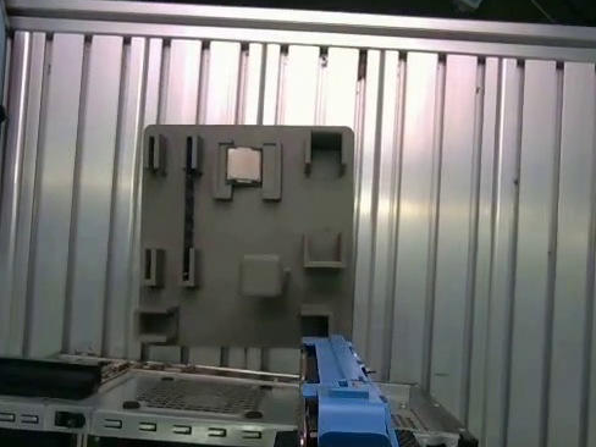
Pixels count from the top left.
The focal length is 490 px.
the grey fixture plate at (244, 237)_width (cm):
21.0
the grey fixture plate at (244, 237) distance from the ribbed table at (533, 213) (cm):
28.9
